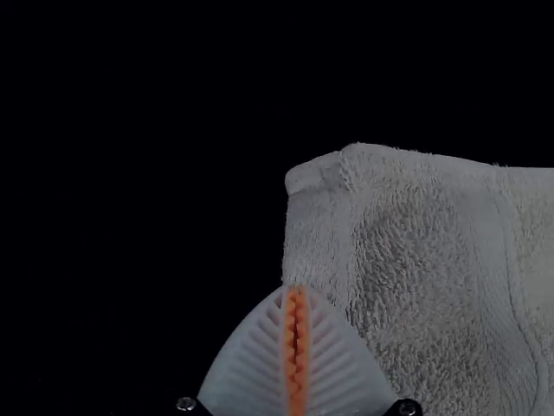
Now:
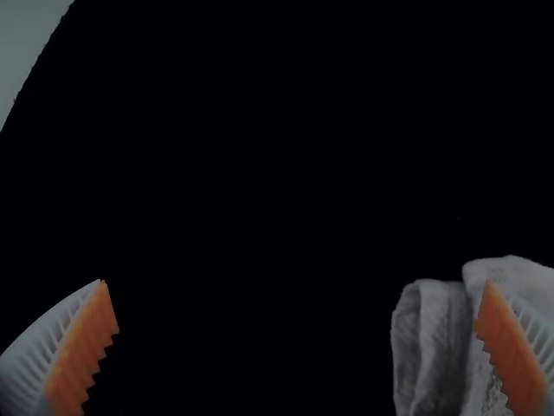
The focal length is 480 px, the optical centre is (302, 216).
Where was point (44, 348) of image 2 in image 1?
on the gripper
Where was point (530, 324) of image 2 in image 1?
on the gripper
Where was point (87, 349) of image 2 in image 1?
on the gripper
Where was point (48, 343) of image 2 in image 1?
on the gripper
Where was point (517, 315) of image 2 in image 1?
on the gripper
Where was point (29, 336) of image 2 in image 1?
on the gripper
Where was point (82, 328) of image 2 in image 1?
on the gripper
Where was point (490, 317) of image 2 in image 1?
on the gripper
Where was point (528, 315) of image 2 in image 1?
on the gripper
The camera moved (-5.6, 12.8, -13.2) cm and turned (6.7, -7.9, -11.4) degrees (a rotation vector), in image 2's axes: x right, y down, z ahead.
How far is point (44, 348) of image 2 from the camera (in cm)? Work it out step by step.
Match in image 1: it moves with the camera, so can't triangulate
Estimated depth ≈ 9.1 cm
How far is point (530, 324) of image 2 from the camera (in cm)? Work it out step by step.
Match in image 1: it moves with the camera, so can't triangulate
Estimated depth ≈ 10.2 cm
